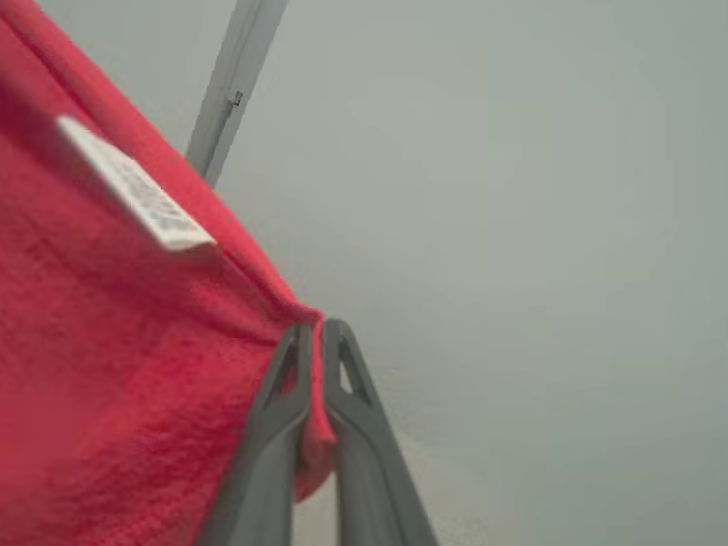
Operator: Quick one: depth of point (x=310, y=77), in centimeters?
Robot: about 55.4 centimeters
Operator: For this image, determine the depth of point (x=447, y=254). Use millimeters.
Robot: about 596 millimeters
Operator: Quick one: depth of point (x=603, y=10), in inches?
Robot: about 19.3 inches
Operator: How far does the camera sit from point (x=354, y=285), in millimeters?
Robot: about 631 millimeters
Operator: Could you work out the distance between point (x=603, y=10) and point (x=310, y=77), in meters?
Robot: about 0.310 meters
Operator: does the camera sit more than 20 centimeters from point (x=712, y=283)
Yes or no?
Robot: yes
